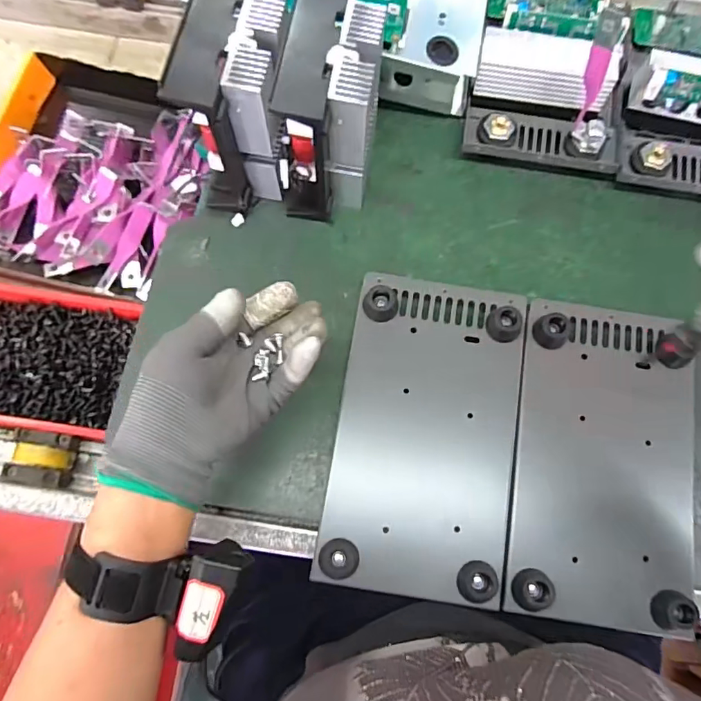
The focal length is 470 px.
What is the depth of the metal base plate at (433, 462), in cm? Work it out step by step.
Opposite edges: (454, 287), (403, 594)
Real span ≈ 26.5 cm
Apparent span = √((454 − 403)² + (594 − 287)²) = 311 px
Depth = focal length × real span / apparent span = 470 × 26.5 / 311 = 40.0 cm
